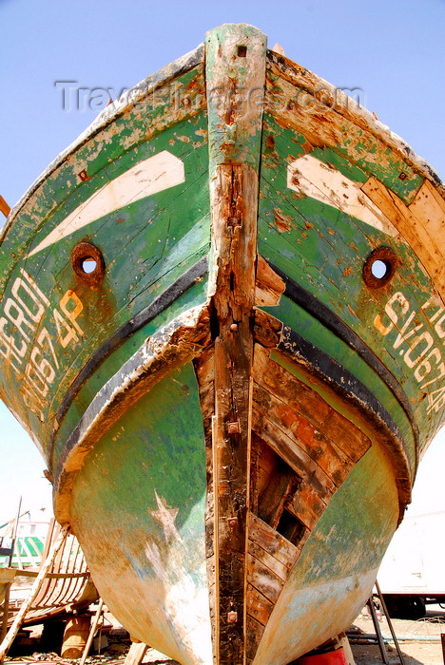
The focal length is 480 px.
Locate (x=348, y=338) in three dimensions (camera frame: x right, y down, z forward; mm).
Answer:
(663, 33, 2502)

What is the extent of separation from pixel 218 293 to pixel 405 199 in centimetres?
116

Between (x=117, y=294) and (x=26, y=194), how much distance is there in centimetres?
77

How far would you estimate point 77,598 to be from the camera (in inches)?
255

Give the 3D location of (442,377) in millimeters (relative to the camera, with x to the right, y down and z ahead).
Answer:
(1435, 294, 3098)

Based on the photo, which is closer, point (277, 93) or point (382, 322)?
point (277, 93)

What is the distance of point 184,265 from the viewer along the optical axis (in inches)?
93.5

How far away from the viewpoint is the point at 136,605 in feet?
9.66

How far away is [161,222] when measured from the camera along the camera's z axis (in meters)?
2.43

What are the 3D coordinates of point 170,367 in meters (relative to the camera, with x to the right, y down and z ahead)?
(-0.25, 0.17, 2.31)

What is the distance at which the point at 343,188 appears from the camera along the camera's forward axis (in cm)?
243

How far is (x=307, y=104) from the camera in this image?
2279 millimetres

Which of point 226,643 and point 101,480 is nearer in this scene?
point 226,643

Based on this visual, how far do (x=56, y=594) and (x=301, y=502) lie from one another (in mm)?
5800

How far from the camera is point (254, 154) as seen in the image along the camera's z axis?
2193mm

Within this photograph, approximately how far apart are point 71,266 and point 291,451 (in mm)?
1534

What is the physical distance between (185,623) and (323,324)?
1734 mm

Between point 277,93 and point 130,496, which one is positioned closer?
point 277,93

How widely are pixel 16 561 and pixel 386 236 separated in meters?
23.8

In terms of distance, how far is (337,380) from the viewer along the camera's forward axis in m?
2.43

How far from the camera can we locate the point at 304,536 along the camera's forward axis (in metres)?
2.56
